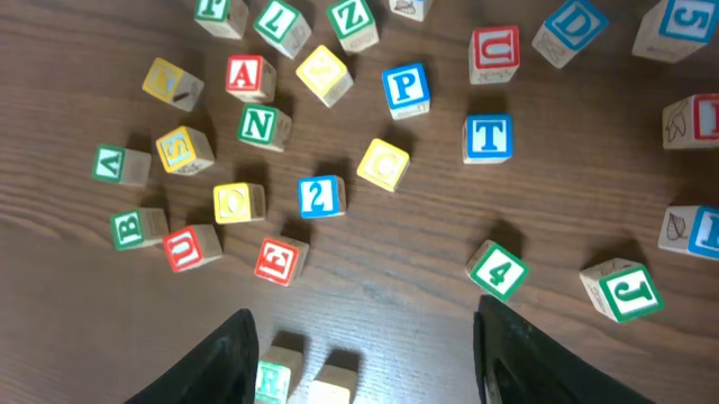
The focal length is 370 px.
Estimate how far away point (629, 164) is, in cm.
26.1
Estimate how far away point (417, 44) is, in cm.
29.3
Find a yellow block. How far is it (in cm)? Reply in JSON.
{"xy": [385, 162], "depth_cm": 26.4}
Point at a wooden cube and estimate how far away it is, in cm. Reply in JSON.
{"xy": [171, 84], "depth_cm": 30.0}
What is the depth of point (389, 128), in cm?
29.5
